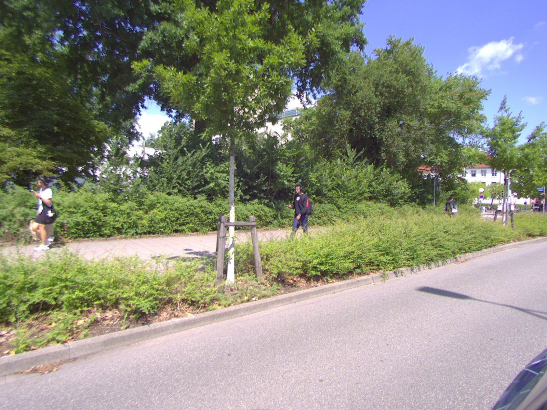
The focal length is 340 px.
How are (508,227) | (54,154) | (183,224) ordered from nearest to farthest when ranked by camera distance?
1. (183,224)
2. (508,227)
3. (54,154)

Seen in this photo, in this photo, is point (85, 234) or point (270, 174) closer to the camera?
point (85, 234)

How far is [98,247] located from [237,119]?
17.3 ft

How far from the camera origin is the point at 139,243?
9.00m

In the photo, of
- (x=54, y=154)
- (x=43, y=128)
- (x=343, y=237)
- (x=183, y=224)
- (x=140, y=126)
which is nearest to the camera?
(x=343, y=237)

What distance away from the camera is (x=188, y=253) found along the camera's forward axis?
7839 millimetres

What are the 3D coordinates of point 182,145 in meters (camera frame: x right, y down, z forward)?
(-3.77, -2.39, 13.93)

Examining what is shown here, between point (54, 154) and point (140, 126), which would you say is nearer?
point (54, 154)

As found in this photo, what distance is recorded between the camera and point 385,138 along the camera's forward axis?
20311 millimetres

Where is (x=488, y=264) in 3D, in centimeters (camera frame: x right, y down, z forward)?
(525, 140, 853)

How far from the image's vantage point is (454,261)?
8881mm

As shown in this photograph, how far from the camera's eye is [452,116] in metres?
23.6

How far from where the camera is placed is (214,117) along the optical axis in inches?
200

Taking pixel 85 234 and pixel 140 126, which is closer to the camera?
pixel 85 234

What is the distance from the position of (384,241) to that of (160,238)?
20.4ft

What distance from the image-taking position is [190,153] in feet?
40.2

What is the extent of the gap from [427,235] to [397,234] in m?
1.49

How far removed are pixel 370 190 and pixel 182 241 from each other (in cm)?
1347

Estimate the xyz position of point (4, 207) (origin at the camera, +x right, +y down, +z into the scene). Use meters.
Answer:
(-6.84, 0.05, 8.38)

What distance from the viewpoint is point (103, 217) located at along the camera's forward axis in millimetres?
9410

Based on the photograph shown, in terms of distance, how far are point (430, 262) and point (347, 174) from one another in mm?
10506

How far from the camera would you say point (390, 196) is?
19962mm

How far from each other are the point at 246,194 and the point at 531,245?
35.0 feet
